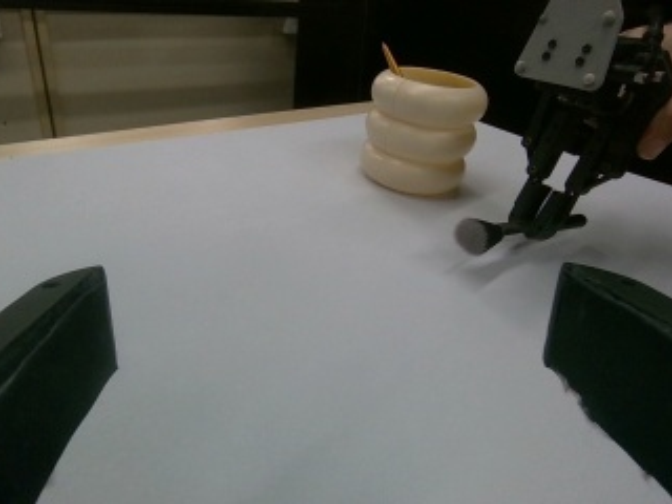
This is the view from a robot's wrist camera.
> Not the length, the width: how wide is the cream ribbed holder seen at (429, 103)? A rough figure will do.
4 inches
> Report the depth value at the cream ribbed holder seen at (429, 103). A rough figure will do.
15 inches
